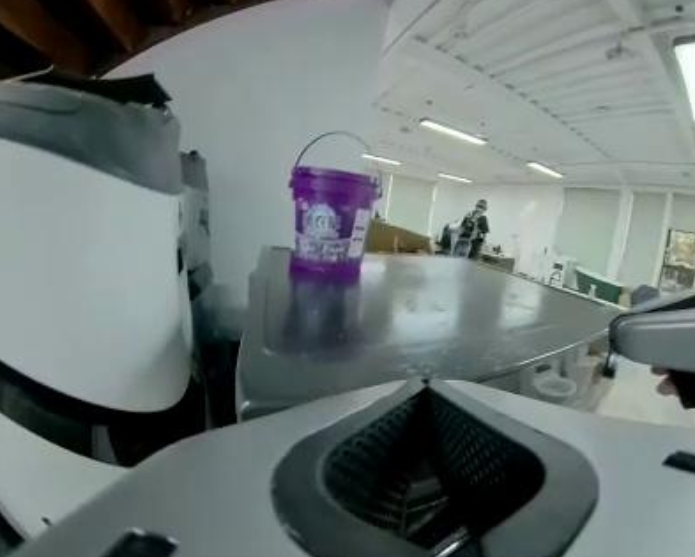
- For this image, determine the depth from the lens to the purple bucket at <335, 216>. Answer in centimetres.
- ~43.1 centimetres
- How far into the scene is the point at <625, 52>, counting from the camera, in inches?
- ~28.3 inches
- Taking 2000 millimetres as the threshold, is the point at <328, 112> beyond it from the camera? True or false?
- false
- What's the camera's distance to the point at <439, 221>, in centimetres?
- ~544.0 centimetres
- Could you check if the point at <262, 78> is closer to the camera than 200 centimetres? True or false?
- true
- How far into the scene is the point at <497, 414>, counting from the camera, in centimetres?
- ~7.0 centimetres
